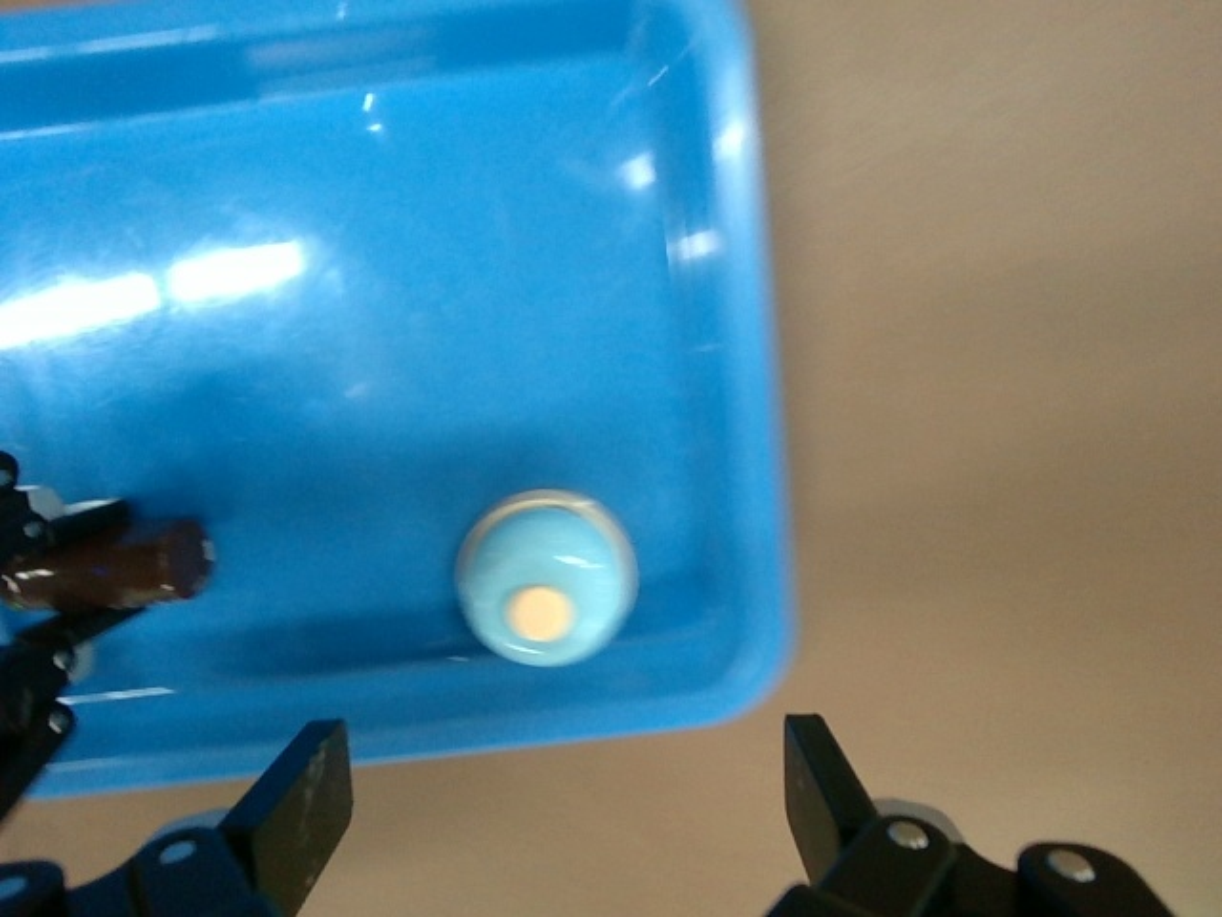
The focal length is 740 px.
I need the width of the bell at (545, 575). Use cm.
7 centimeters
What distance is the bell at (545, 575) from the camera at, in cm?
25 centimeters
